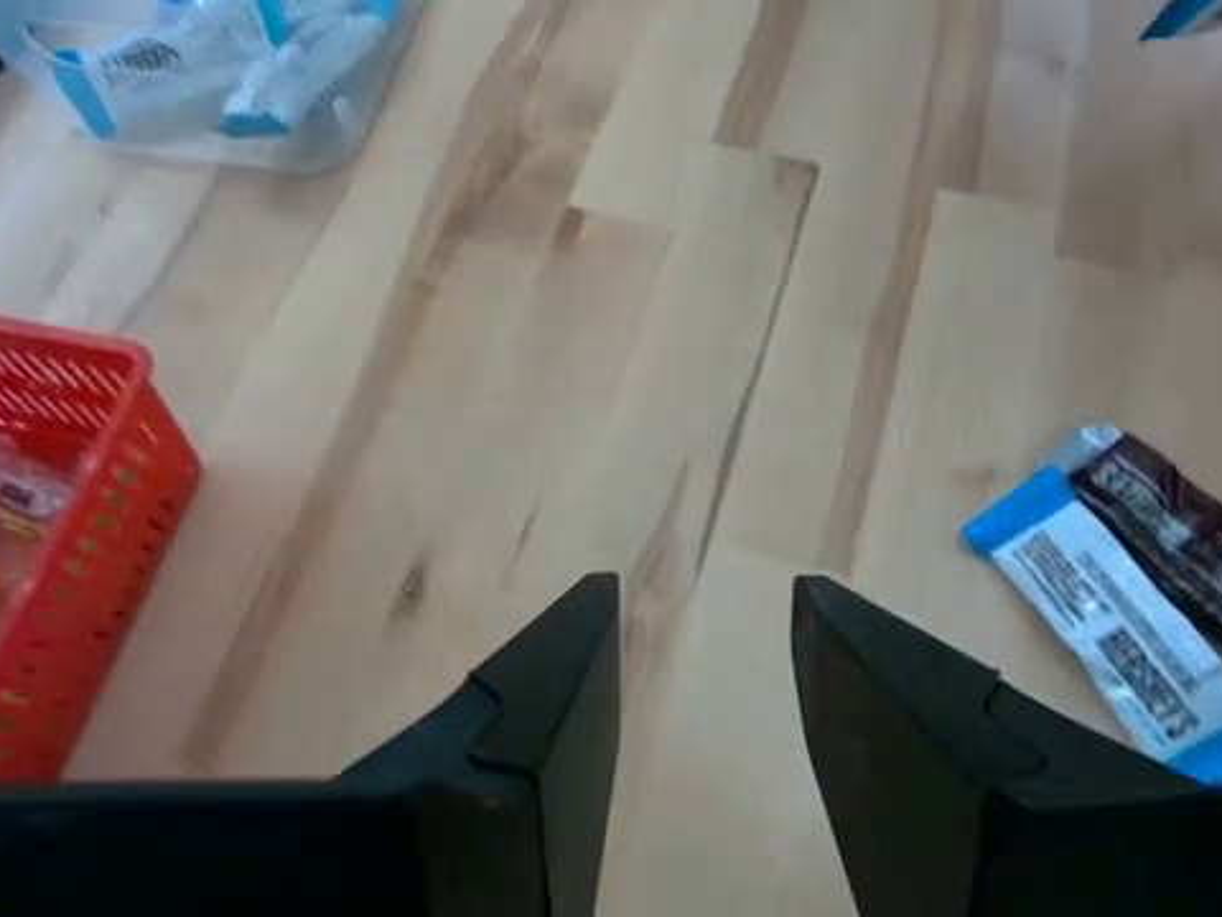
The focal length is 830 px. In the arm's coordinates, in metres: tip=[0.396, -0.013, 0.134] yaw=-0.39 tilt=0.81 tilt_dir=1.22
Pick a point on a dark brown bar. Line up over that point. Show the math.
Dark brown bar: pixel (1210, 554)
Spot straight below the gripper: (692, 748)
Offset right in the image ~ 0.148 m
Offset up in the image ~ 0.049 m
Image right, in the arm's axes = (cos(yaw), sin(yaw)) = (cos(-0.39), sin(-0.39)) = (0.925, -0.380)
Image up, in the arm's axes = (-sin(yaw), cos(yaw)) = (0.380, 0.925)
Move = offset right * image right + offset up * image up = 0.148 * (0.925, -0.380) + 0.049 * (0.380, 0.925) = (0.156, -0.011) m
Goal = tip + move = (0.396, -0.013) + (0.156, -0.011) = (0.552, -0.024) m
Length of the move = sqrt(0.156**2 + (-0.011)**2) = 0.156 m
Lined up to begin with (within 0.02 m)? 0.156 >= 0.02, so no
